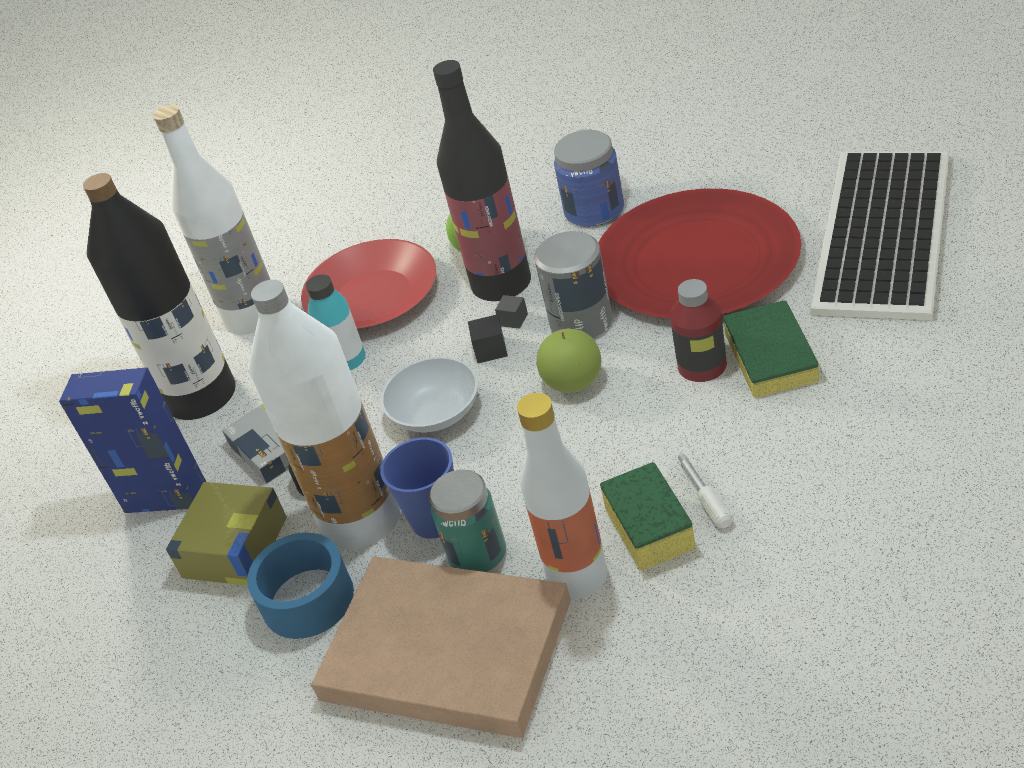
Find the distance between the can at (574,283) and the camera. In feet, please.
Looks like 4.8 ft.
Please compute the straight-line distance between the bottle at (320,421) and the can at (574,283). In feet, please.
1.2 ft
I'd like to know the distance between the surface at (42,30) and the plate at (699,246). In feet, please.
Close to 4.7 ft.
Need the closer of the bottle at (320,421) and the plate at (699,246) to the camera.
The bottle is nearer the lens.
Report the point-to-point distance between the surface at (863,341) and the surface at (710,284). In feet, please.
Somewhere around 0.7 ft.
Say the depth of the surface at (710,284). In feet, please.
The depth is 5.1 ft.
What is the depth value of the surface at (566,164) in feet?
Looks like 5.4 ft.
